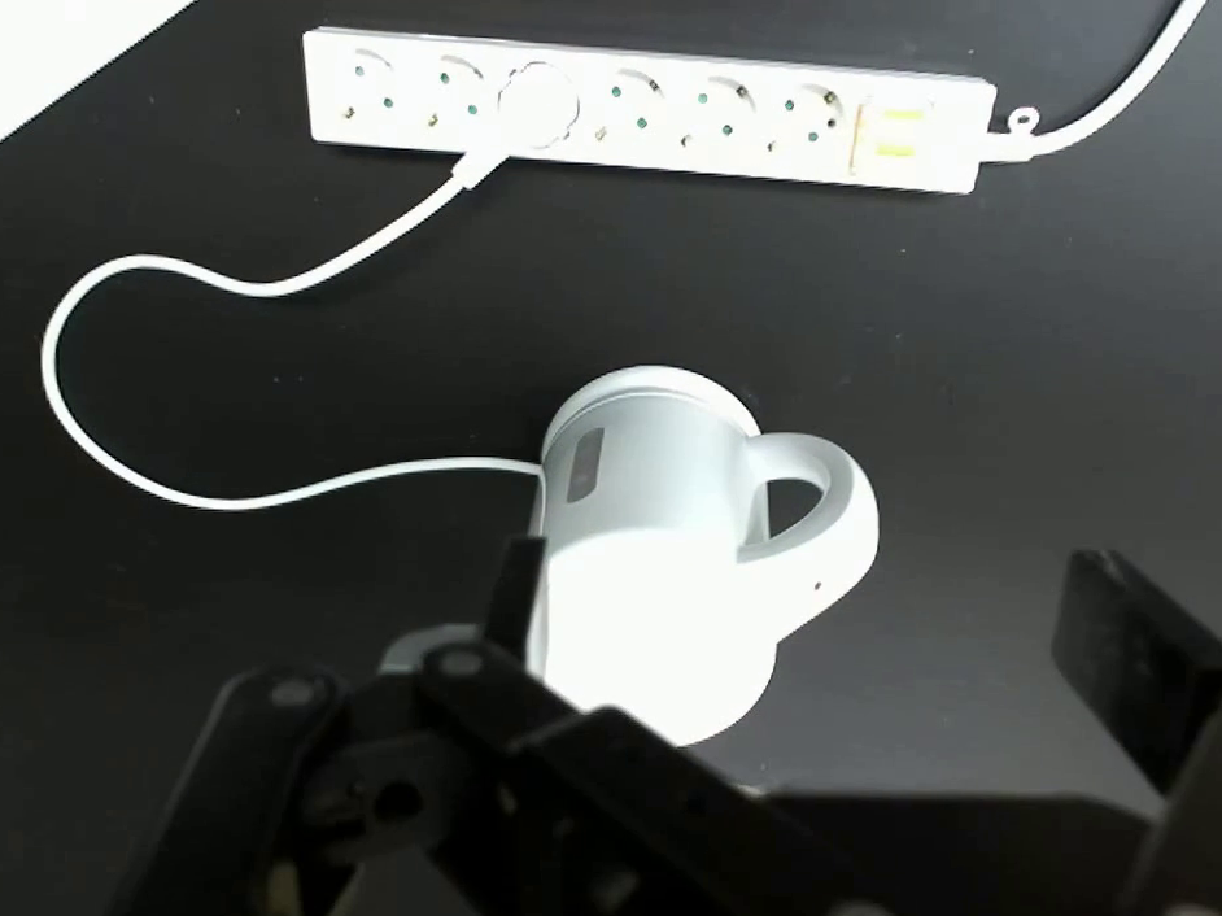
**Question:** Depth of the power strip at (409,92) from the viewer?
**Answer:** 46.5 centimetres

**Question:** Let me know the length of the power strip at (409,92).
**Answer:** 32.5 centimetres

